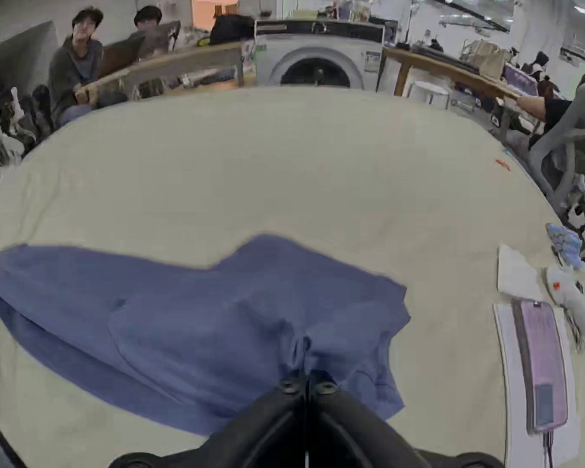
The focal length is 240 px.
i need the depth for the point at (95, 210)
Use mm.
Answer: 326 mm
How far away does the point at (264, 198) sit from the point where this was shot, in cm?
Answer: 32.4 cm
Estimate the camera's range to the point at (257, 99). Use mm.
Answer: 692 mm
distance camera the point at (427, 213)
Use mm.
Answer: 310 mm
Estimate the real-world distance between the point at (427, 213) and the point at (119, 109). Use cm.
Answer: 125.3 cm
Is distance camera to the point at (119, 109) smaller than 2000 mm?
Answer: Yes
